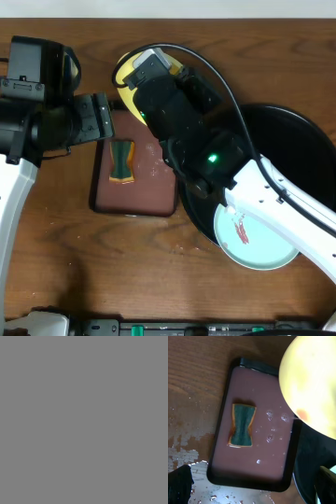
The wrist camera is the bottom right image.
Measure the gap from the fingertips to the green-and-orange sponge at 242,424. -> 23.8 centimetres
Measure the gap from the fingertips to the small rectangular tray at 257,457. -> 27.3 centimetres
